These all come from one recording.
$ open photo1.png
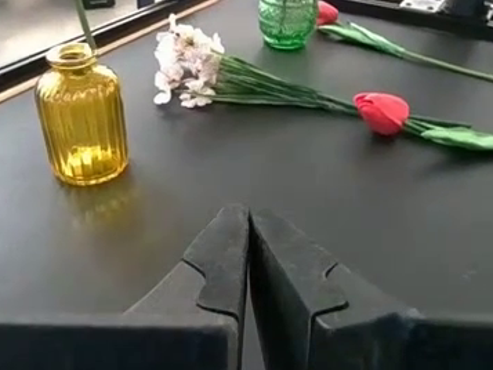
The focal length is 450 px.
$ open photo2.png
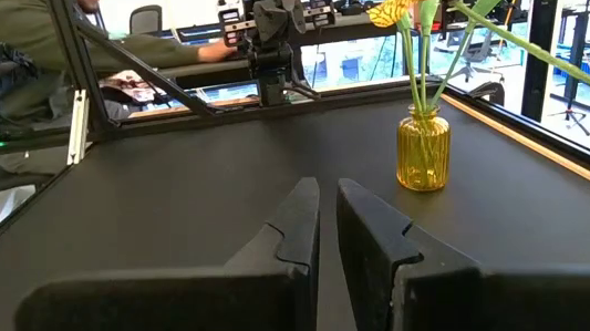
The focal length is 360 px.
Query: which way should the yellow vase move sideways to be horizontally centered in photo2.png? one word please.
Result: left
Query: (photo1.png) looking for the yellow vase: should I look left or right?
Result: left
